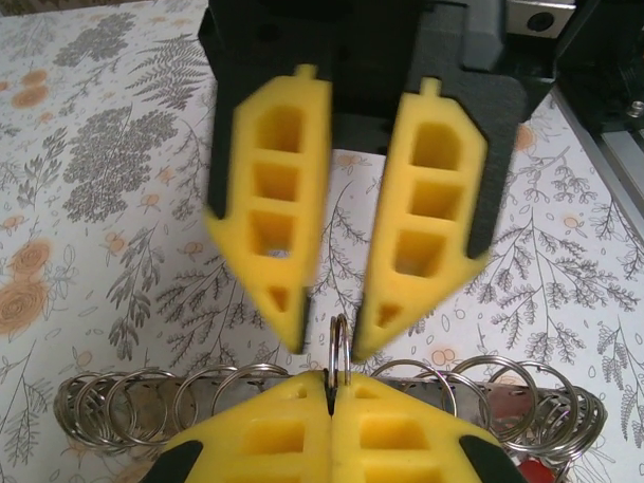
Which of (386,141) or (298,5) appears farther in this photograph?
(386,141)

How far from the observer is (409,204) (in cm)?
9.4

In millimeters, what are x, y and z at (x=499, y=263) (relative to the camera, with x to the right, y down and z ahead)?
(117, 15, 270)

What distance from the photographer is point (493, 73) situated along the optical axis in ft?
0.297

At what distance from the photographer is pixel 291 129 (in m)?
0.099

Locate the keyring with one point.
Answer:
[334, 350]

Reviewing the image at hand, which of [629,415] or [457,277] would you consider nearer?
[457,277]

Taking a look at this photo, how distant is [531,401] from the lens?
181mm

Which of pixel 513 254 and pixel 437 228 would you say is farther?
pixel 513 254

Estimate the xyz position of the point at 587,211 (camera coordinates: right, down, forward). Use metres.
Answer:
(0.188, -0.021, 0.288)

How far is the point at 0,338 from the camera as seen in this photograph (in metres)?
0.274

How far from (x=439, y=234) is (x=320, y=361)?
0.172 meters

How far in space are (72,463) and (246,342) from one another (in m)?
0.112

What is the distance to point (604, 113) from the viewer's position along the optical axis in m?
0.333

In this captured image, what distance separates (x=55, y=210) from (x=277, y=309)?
1.079 ft

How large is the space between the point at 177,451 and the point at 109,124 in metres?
0.420

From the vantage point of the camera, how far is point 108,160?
37.4 centimetres

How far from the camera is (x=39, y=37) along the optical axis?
0.538m
